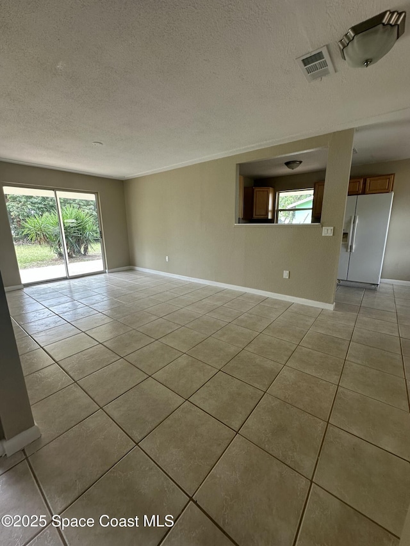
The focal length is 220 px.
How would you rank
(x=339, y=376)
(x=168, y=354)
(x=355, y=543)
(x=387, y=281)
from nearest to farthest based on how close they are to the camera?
1. (x=355, y=543)
2. (x=339, y=376)
3. (x=168, y=354)
4. (x=387, y=281)

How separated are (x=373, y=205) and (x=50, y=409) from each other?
17.5 ft

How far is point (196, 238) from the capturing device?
4609 millimetres

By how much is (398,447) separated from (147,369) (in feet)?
5.83

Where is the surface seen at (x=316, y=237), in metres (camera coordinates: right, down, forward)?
(1.64, -0.53, 3.20)

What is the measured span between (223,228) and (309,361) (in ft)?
9.12

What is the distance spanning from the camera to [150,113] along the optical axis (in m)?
2.38

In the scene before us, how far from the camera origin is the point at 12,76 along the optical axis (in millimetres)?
1766

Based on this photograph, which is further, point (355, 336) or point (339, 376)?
point (355, 336)

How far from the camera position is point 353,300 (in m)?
3.61

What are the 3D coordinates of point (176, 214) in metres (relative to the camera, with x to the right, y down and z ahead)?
(-0.64, -1.30, 4.87)

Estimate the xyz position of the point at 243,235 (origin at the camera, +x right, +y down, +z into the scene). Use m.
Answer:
(0.70, -0.67, 3.92)

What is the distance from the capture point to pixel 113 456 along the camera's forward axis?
3.98 feet

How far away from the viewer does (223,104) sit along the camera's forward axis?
7.30 ft

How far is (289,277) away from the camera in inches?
140

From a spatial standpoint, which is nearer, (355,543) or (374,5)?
(355,543)

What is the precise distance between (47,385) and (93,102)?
2.64 metres

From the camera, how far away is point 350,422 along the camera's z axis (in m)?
1.41

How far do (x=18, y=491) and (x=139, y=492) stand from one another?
0.59 m

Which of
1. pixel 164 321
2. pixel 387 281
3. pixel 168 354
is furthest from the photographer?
pixel 387 281

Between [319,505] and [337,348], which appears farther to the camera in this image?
[337,348]

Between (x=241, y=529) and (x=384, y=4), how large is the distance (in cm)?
277

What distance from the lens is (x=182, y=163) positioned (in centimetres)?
445
